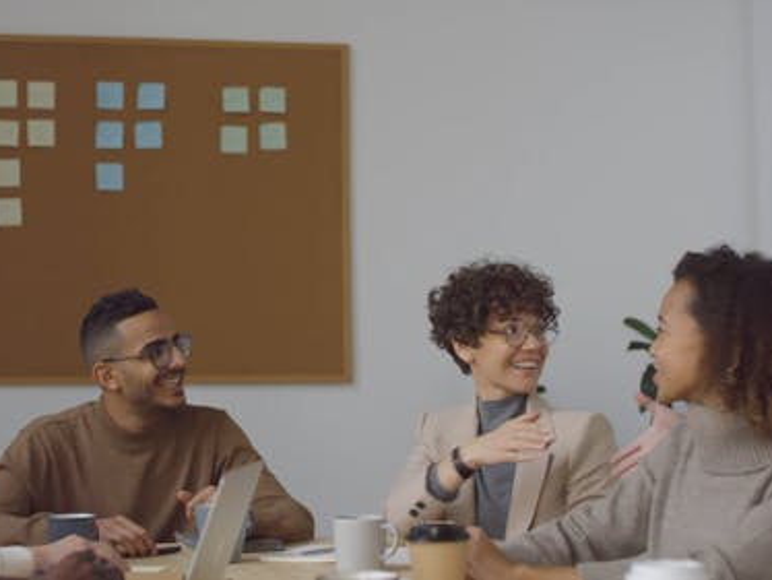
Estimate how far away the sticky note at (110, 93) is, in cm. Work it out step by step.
Edge pixels: (110, 81), (110, 110)
True size ≈ 9.3 cm
Size in the image = 110 − 81 = 29 px
Focal length ≈ 1420 px
Distance from the camera = focal length × true size ÷ size in the image = 1420 × 9.3 ÷ 29 = 455.4 cm
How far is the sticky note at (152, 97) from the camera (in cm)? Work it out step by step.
Edge pixels: (136, 96), (165, 96)
True size ≈ 9.5 cm
Size in the image = 165 − 136 = 29 px
Distance from the camera = focal length × true size ÷ size in the image = 1420 × 9.5 ÷ 29 = 465.2 cm
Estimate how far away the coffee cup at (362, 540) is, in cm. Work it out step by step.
Edge pixels: (333, 542), (400, 542)
True size ≈ 11.0 cm
Size in the image = 400 − 333 = 67 px
Distance from the camera = focal length × true size ÷ size in the image = 1420 × 11.0 ÷ 67 = 233.1 cm
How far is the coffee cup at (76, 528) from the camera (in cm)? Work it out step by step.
Edge pixels: (47, 527), (98, 527)
True size ≈ 9.0 cm
Size in the image = 98 − 47 = 51 px
Distance from the camera = focal length × true size ÷ size in the image = 1420 × 9.0 ÷ 51 = 250.6 cm
